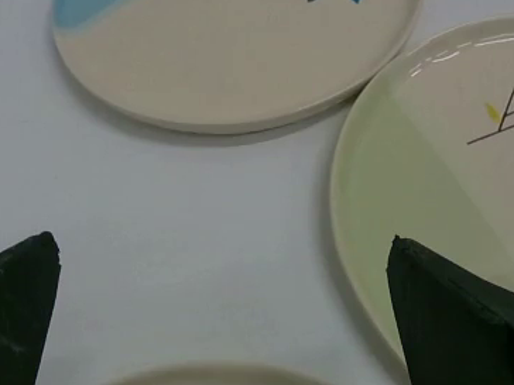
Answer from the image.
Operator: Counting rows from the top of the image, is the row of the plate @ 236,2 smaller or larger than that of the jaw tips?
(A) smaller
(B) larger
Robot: (A)
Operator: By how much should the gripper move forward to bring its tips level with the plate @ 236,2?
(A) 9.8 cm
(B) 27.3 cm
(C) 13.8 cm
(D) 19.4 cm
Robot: (D)
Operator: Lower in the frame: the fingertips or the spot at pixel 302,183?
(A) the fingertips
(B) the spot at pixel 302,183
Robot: (A)
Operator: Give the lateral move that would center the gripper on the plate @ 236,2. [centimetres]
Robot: 0.1 cm to the right.
